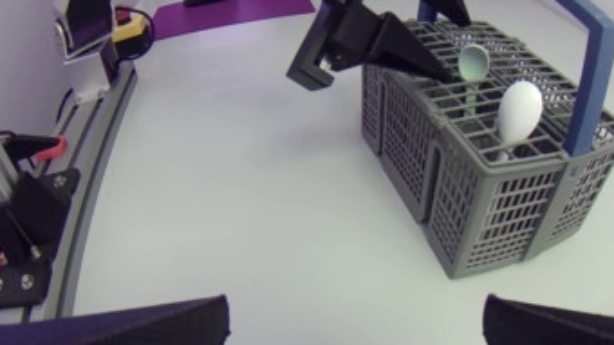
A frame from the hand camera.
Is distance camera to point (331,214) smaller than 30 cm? nope
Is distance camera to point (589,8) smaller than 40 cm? yep
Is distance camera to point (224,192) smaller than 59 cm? yep
